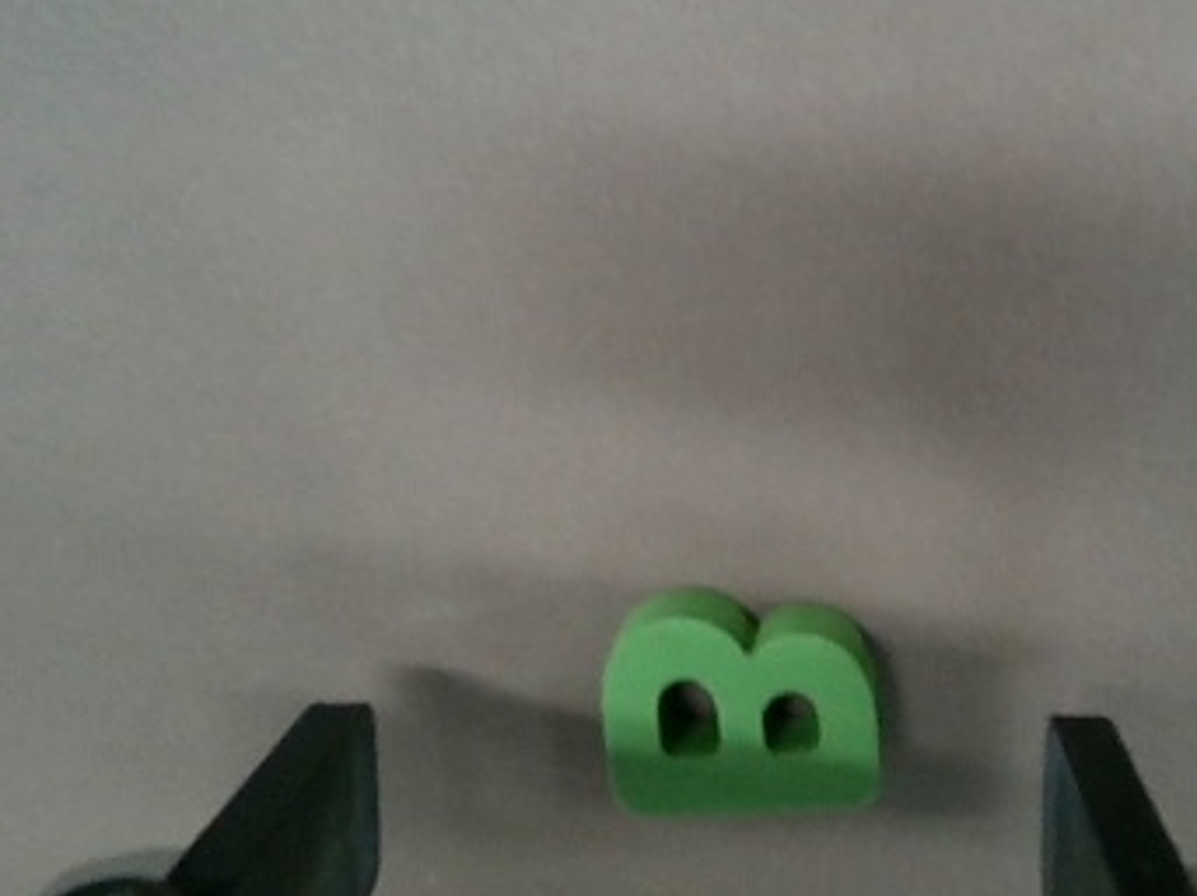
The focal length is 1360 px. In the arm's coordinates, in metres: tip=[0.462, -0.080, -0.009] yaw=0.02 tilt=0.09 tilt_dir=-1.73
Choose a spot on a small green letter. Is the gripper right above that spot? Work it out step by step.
Small green letter: at (733, 715)
Going straight down, the gripper lands at: (709, 797)
Error right in the picture ≈ 0.004 m
Error up in the picture ≈ 0.016 m
Picture right, in the arm's axes = (cos(yaw), sin(yaw)) = (cos(0.02), sin(0.02)) = (1.000, 0.020)
Picture up, in the arm's axes = (-sin(yaw), cos(yaw)) = (-0.020, 1.000)
Move = error right × picture right + error up × picture up = 0.004 × (1.000, 0.020) + 0.016 × (-0.020, 1.000) = (0.004, 0.016) m
New position = tip + move = (0.462, -0.080) + (0.004, 0.016) = (0.466, -0.064) m
Length of the move = √(0.004² + 0.016²) = 0.016 m
Lined up (within 0.02 m)? 0.016 < 0.02, so yes
